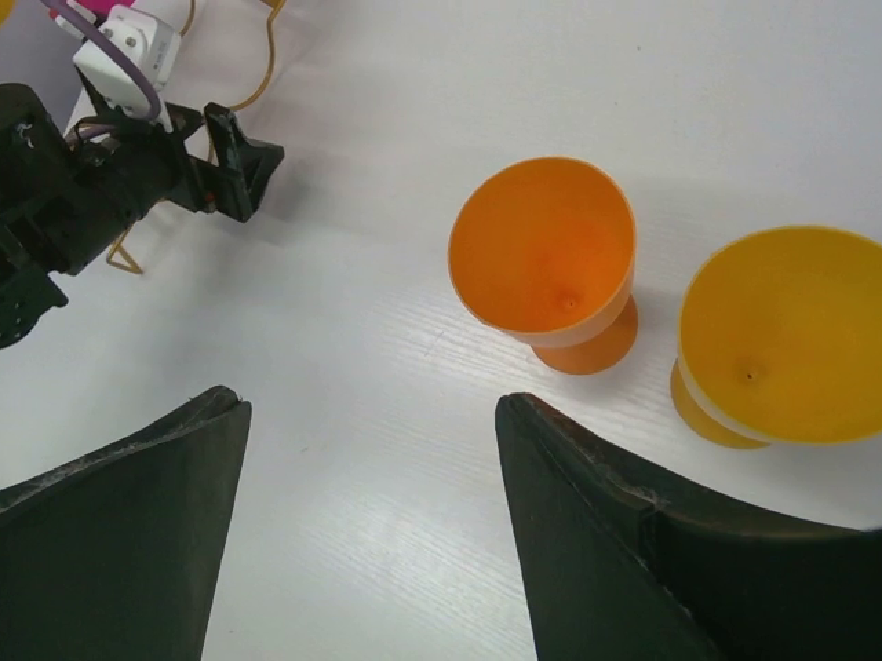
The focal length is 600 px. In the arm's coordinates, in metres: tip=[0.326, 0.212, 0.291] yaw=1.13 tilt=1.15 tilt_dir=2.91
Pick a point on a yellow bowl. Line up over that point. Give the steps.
Yellow bowl: pixel (808, 368)
Where the gripper would land: (551, 442)
Offset right in the image ≈ 0.134 m
Offset up in the image ≈ 0.030 m
Image right, in the arm's axes = (cos(yaw), sin(yaw)) = (cos(1.13), sin(1.13)) = (0.427, 0.904)
Image up, in the arm's axes = (-sin(yaw), cos(yaw)) = (-0.904, 0.427)
Move = offset right · image right + offset up · image up = 0.134 · (0.427, 0.904) + 0.030 · (-0.904, 0.427) = (0.030, 0.134) m
New position = tip + move = (0.326, 0.212) + (0.030, 0.134) = (0.356, 0.346) m
Distance to move = √(0.030² + 0.134²) = 0.137 m
Lined up to begin with (within 0.02 m)? 0.137 ≥ 0.02, so no
